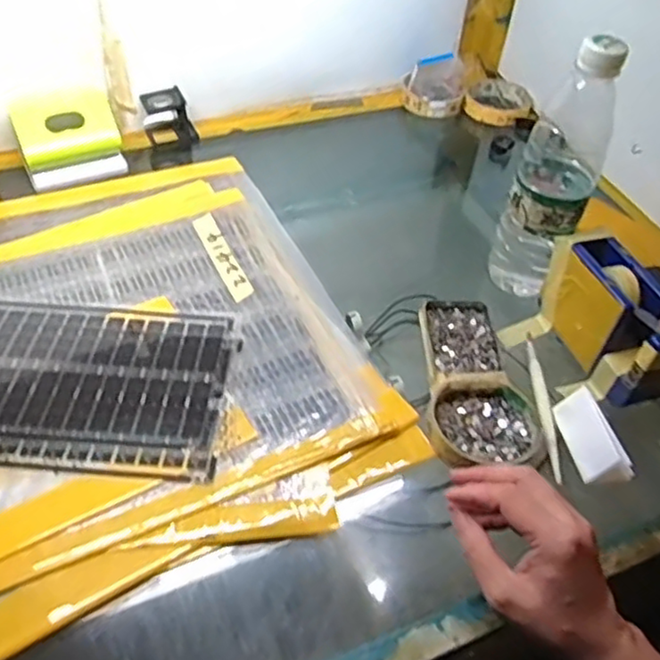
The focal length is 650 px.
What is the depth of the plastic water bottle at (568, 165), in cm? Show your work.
Edges: (609, 34), (515, 296)
Real size parallel to the image plane ~ 23.4 cm
Apparent size = sqrt((609 - 515)**2 + (296 - 34)**2) = 278 px
Depth = focal length * real size / apparent size = 650 * 23.4 / 278 = 54.7 cm
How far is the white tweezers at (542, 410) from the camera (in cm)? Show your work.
Edges: (528, 336), (562, 483)
Real size parallel to the image plane ~ 12.0 cm
Apparent size = sqrt((562 - 528)**2 + (483 - 336)**2) = 151 px
Depth = focal length * real size / apparent size = 650 * 12.0 / 151 = 51.7 cm
